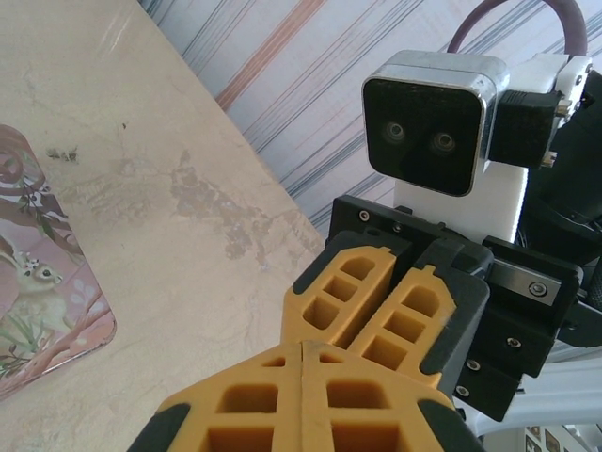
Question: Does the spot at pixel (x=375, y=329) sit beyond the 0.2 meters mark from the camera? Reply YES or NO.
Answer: NO

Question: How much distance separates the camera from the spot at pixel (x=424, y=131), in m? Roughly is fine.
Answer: 0.12

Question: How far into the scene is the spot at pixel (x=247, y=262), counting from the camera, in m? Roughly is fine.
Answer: 0.51

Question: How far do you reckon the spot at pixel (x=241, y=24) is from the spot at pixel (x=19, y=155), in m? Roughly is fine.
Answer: 0.51

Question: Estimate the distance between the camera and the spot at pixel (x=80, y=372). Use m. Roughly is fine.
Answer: 0.30

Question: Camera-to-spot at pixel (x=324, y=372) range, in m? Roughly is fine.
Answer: 0.07

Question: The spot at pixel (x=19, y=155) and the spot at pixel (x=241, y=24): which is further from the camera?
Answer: spot at pixel (x=241, y=24)

